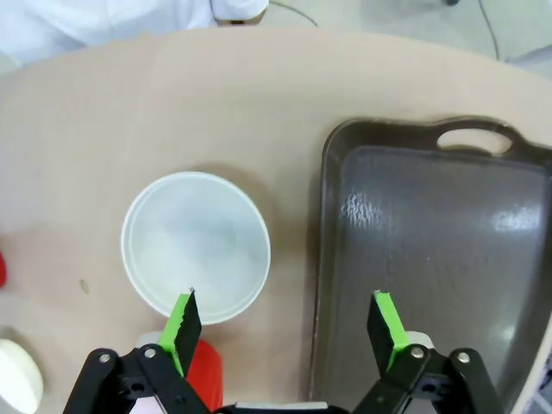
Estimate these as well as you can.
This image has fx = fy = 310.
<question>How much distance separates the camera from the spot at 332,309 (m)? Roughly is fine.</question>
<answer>around 0.27 m</answer>
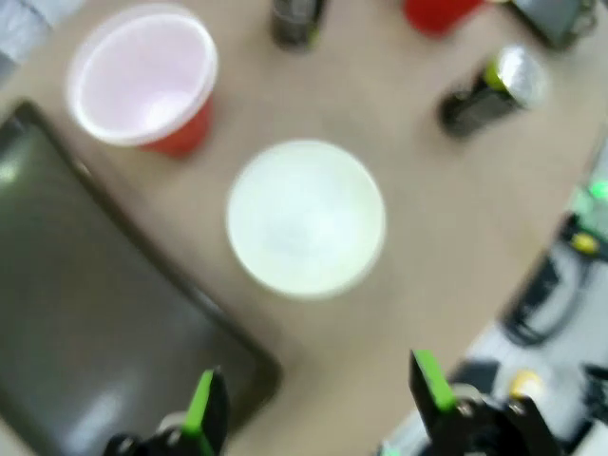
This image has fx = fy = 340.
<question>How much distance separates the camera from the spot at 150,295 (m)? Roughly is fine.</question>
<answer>around 0.26 m</answer>
